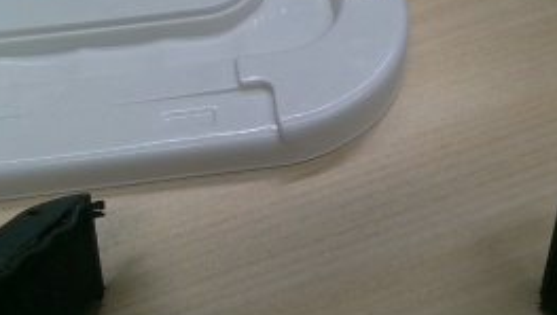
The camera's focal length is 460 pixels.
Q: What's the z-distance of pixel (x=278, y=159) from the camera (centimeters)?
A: 10.9 cm.
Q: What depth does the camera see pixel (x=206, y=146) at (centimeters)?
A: 10.4 cm.
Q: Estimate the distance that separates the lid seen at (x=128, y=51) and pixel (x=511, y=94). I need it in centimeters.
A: 10.1 cm.
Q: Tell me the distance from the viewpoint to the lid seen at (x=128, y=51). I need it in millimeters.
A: 122 mm.
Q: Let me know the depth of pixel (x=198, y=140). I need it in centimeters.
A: 10.4 cm.
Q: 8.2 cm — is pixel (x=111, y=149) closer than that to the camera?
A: No.
